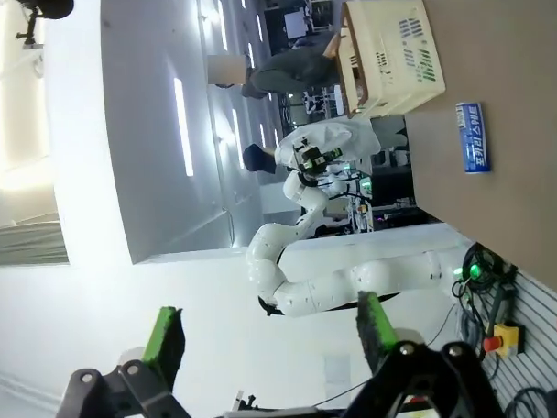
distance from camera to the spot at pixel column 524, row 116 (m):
0.39
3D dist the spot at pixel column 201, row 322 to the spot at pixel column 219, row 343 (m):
0.19
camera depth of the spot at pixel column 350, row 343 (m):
2.00
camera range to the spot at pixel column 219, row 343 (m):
2.06
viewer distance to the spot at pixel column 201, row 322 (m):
2.05
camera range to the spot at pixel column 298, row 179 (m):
1.20
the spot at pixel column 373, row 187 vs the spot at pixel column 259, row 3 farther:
spot at pixel column 259, row 3
